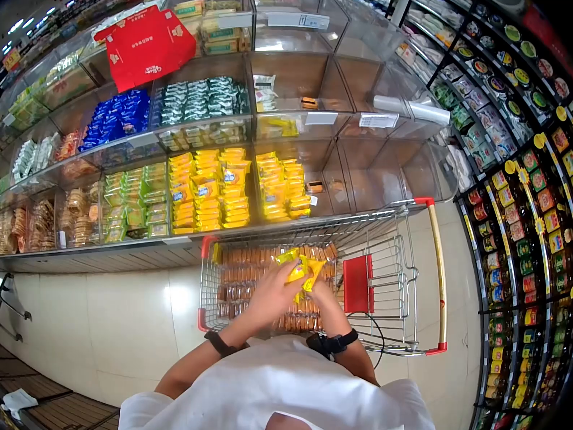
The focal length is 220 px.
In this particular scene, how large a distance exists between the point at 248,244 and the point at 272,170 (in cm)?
32.0

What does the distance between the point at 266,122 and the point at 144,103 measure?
44.0 centimetres

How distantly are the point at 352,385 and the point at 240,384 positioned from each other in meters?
0.13

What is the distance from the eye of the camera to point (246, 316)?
360 millimetres

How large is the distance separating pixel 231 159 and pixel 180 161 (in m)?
0.17

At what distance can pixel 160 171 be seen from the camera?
674mm

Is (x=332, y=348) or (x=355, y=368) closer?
(x=355, y=368)

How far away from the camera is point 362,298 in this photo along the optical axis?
2.433ft

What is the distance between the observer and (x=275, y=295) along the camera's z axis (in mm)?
369

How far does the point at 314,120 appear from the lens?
2.039 feet

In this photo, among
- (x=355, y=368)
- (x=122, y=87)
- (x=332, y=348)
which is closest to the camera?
(x=355, y=368)

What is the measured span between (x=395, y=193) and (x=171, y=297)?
1396 millimetres

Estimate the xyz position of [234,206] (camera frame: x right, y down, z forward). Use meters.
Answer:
(-0.162, -0.027, 0.689)

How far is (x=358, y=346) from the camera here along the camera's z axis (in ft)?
1.23

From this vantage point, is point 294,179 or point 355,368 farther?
point 294,179

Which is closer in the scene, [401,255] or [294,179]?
[401,255]

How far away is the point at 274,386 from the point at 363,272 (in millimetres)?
636

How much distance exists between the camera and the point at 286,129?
0.72m

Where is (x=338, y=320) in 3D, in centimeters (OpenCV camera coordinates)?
(10.5, 20.4, 39.2)

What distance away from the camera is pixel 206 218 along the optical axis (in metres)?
0.67

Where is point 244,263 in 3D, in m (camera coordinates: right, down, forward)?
(-0.172, 0.198, 0.892)

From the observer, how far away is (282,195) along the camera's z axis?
2.470ft

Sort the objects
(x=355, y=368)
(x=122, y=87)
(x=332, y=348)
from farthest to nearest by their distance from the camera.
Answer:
(x=122, y=87) > (x=332, y=348) > (x=355, y=368)
